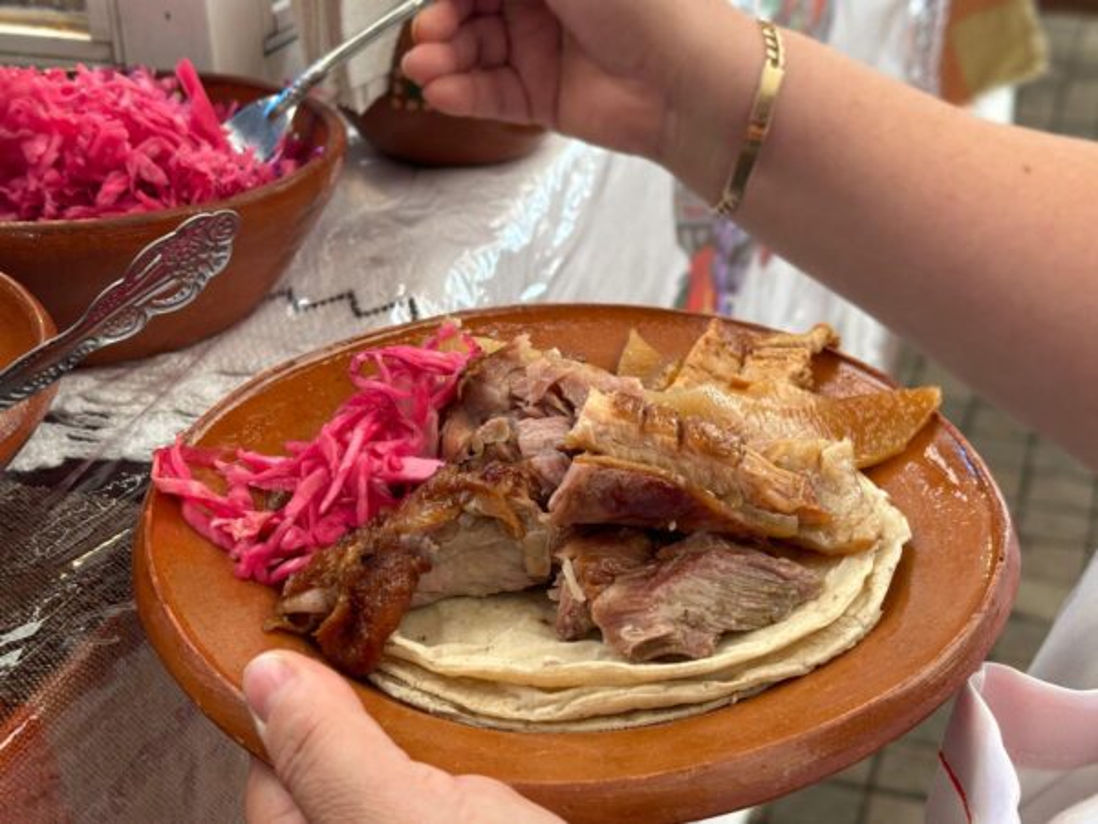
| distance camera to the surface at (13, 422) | 55.3 centimetres |
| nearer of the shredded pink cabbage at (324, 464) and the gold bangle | The shredded pink cabbage |
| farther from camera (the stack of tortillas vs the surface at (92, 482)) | The surface at (92, 482) |
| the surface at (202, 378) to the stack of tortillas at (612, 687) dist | 23.2 centimetres |
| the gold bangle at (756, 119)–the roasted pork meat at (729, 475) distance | 17.8 centimetres |
